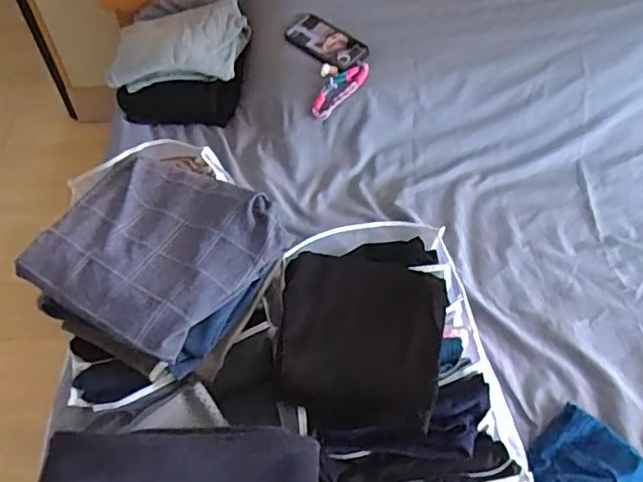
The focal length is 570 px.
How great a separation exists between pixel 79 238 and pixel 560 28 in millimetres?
1095

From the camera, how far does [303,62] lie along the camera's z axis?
1.23 meters

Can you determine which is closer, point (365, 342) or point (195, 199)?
point (365, 342)

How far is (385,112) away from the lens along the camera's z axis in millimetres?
1176

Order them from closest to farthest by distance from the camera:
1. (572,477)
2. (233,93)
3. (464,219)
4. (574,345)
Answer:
(572,477), (574,345), (464,219), (233,93)

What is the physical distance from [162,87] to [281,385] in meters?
0.80

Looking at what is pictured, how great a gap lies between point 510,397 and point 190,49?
2.976ft

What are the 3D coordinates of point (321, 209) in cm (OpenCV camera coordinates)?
(-0.1, -6.1, 112.3)

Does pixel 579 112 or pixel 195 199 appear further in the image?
pixel 579 112

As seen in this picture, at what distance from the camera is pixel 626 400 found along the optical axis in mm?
908

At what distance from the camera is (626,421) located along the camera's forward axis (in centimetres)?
88.5

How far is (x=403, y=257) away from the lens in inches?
33.44

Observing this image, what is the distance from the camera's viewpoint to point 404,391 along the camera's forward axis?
26.10 inches

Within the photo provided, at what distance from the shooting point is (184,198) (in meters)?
0.81

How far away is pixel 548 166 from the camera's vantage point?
1203mm

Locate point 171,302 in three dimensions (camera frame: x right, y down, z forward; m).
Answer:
(-0.181, 0.074, 0.689)

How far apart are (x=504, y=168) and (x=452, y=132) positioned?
12.9 centimetres

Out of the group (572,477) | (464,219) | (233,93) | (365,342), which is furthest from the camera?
(233,93)

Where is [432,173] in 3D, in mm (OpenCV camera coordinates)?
(227, -138, 1173)

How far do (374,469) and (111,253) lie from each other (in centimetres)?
42.4

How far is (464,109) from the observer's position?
3.952ft

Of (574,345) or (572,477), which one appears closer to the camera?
(572,477)

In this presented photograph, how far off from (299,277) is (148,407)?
0.26 metres
